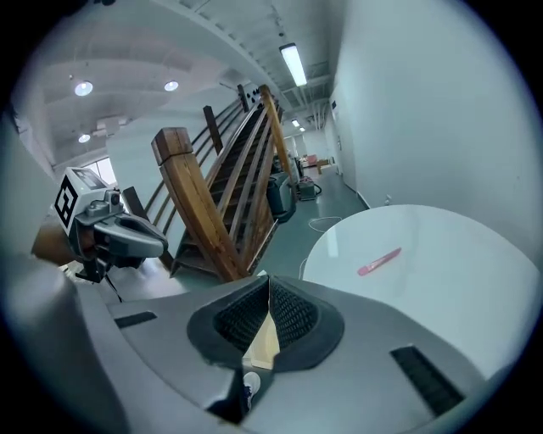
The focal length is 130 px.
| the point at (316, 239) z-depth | 1.45m. |
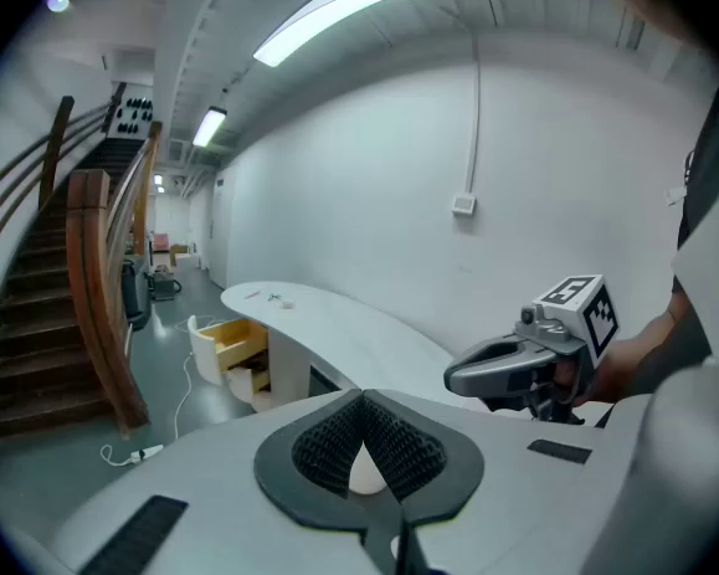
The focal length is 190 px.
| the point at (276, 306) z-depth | 0.82m. |
